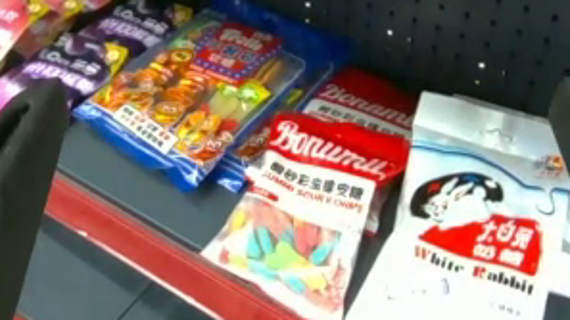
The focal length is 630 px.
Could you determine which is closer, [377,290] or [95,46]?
[377,290]

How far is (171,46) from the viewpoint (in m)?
0.672

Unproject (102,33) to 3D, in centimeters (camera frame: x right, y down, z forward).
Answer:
(-21.2, -14.8, 72.6)

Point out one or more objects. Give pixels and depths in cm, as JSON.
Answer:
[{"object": "red candy bag", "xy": [306, 192], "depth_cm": 53.3}, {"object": "white candy bag", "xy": [478, 248], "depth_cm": 49.4}]

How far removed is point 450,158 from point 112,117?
31.2 cm

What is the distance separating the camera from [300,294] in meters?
0.499

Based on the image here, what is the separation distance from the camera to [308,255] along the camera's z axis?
1.670 ft

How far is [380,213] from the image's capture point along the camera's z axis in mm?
536

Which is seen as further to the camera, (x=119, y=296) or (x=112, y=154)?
(x=119, y=296)

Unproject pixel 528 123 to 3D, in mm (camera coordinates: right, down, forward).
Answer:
(207, -31, 546)

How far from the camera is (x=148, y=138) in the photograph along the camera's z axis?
0.579 meters

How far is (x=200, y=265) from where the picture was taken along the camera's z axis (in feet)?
1.732

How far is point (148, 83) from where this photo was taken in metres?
0.630

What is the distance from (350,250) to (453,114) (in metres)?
0.153

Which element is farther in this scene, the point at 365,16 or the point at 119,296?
the point at 119,296

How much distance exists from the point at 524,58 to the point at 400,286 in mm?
256

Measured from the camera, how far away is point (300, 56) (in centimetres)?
66.7

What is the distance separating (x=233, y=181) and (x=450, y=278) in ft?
0.678
